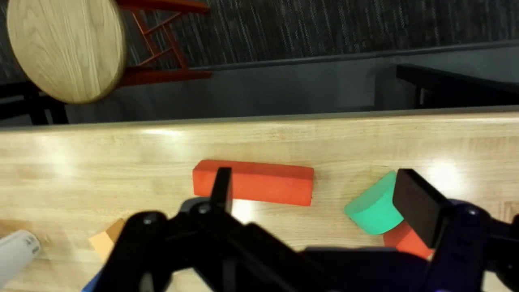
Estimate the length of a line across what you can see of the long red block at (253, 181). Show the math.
Actual span ≈ 15.0 cm
Opposite edges: (192, 176), (312, 187)
Span in pixels = √((312 - 192)² + (187 - 176)²) = 121 px
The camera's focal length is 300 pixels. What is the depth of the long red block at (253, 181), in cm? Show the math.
Depth = focal length · actual span / span in pixels = 300 · 15.0 / 121 = 37.2 cm
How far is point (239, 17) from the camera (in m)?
1.351
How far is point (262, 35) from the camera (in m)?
1.355
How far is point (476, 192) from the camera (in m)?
0.353
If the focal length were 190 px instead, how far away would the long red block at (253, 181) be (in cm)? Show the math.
Depth = focal length · actual span / span in pixels = 190 · 15.0 / 121 = 23.6 cm
